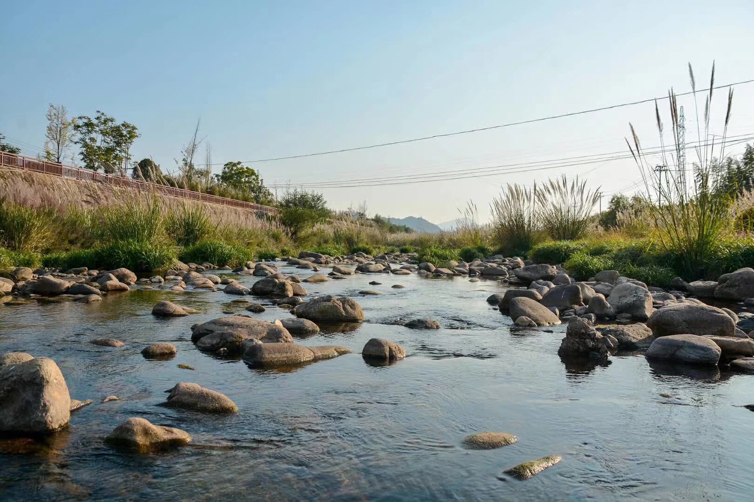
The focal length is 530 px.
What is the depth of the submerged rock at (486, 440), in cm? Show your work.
Edges: (462, 442), (517, 439)
True size ~ 28.6 cm
Size in pixels = sqrt((517 - 462)**2 + (442 - 439)**2) = 55 px
Distance = focal length * true size / size in pixels = 530 * 28.6 / 55 = 275.6 cm
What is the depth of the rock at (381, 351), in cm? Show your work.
Edges: (363, 346), (406, 354)
True size ~ 37.3 cm
Size in pixels = sqrt((406 - 363)**2 + (354 - 346)**2) = 44 px
Distance = focal length * true size / size in pixels = 530 * 37.3 / 44 = 449.3 cm
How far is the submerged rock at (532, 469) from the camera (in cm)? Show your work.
Edges: (509, 476), (560, 456)
True size ~ 25.0 cm
Size in pixels = sqrt((560 - 509)**2 + (476 - 456)**2) = 55 px
Distance = focal length * true size / size in pixels = 530 * 25.0 / 55 = 240.9 cm
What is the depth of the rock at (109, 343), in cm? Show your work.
Edges: (91, 341), (125, 344)
True size ~ 30.2 cm
Size in pixels = sqrt((125 - 91)**2 + (344 - 341)**2) = 34 px
Distance = focal length * true size / size in pixels = 530 * 30.2 / 34 = 470.8 cm
